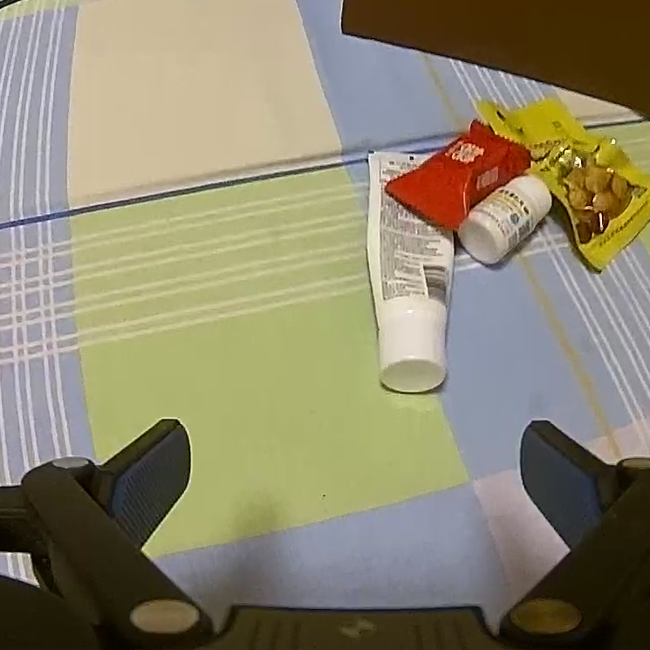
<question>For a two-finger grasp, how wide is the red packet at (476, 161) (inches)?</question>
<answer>About 1.2 inches across.</answer>
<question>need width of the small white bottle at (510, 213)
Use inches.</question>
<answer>Approximately 1.1 inches.</answer>
